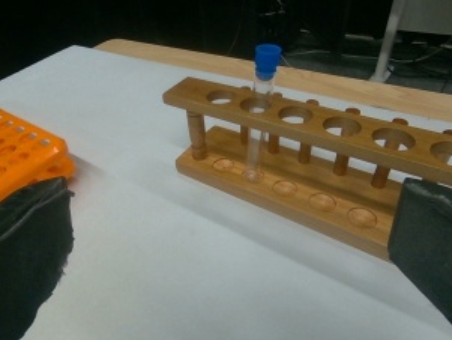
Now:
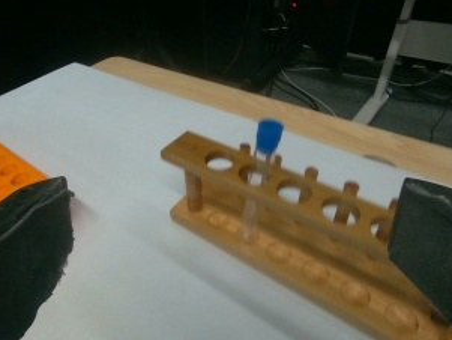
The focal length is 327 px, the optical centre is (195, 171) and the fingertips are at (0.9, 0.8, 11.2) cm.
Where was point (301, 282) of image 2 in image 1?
[307, 211]
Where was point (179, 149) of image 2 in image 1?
[180, 91]
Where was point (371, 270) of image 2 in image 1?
[377, 196]
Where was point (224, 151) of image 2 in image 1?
[225, 89]
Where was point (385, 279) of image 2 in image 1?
[390, 203]
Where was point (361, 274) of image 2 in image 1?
[367, 201]
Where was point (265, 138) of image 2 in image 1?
[263, 58]
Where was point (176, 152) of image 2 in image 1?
[178, 94]
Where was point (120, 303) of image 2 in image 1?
[130, 245]
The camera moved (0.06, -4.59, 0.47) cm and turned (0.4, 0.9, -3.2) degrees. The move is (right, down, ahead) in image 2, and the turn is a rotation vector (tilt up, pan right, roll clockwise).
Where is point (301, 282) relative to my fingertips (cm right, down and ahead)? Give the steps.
In image 1: (307, 211)
Lens distortion: small
With the camera's turn undone = (307, 211) rotated by (-0.4, -0.9, 3.2) degrees = (299, 219)
Parallax in y = 219 - 282 = -63 px
Pixels from centre = 219 - 171 = 48 px
Depth = (focal length * move down - pixels from centre * move ahead) / parallax = (327 * (-4.59) - 48 * 0.47) / (-63) = (-1500.93 - 22.56) / (-63) = -1523.49 / (-63) = 24.2 cm
Right of the camera = (x - centre x) * depth / focal length = (301 - 195) * 24.2 / 327 = 7.8 cm
Down from the camera = (y - centre y) * depth / focal length = (282 - 171) * 24.2 / 327 = 8.2 cm
From the fingertips = (right, down, depth) - fingertips = (7.8, 8.2, 24.2) - (0.9, 0.8, 11.2) = (6.9, 7.4, 13.0) cm
Between the fingers? no
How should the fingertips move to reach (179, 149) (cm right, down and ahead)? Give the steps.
In image 1: (180, 91)
Lens distortion: small
With the camera's turn undone = (180, 91) rotated by (-0.4, -0.9, 3.2) degrees = (179, 93)
Parallax in y = 93 - 149 = -56 px
Pixels from centre = 93 - 171 = -78 px
Depth = (focal length * move down - pixels from centre * move ahead) / parallax = (327 * (-4.59) - (-78) * 0.47) / (-56) = (-1500.93 - (-36.66)) / (-56) = -1464.27 / (-56) = 26.1 cm
Right of the camera = (x - centre x) * depth / focal length = (179 - 195) * 26.1 / 327 = -1.3 cm
Down from the camera = (y - centre y) * depth / focal length = (149 - 171) * 26.1 / 327 = -1.8 cm
From the fingertips = (right, down, depth) - fingertips = (-1.3, -1.8, 26.1) - (0.9, 0.8, 11.2) = (-2.2, -2.6, 14.9) cm
Between the fingers? no
